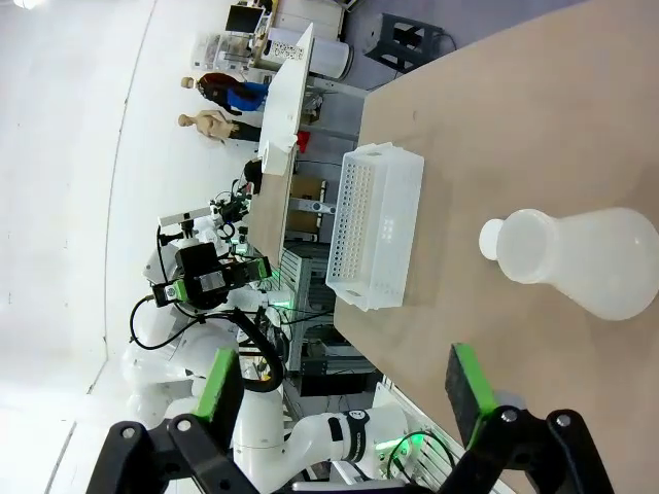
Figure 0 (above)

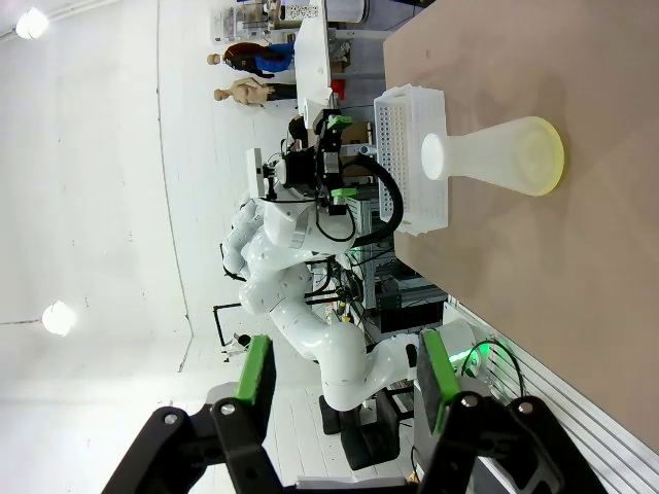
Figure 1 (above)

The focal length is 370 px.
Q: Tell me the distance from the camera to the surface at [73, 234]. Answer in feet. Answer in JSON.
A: {"value_ft": 13.6}
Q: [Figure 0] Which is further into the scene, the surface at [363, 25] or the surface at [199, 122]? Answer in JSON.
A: {"value": "surface at [199, 122]"}
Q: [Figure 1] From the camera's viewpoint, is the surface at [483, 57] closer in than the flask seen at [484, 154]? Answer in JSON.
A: {"value": false}
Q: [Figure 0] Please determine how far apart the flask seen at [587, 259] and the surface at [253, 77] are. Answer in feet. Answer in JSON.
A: {"value_ft": 15.4}
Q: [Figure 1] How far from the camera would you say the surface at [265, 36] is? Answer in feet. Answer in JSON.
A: {"value_ft": 13.3}
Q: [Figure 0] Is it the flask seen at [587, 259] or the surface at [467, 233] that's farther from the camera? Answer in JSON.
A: {"value": "surface at [467, 233]"}
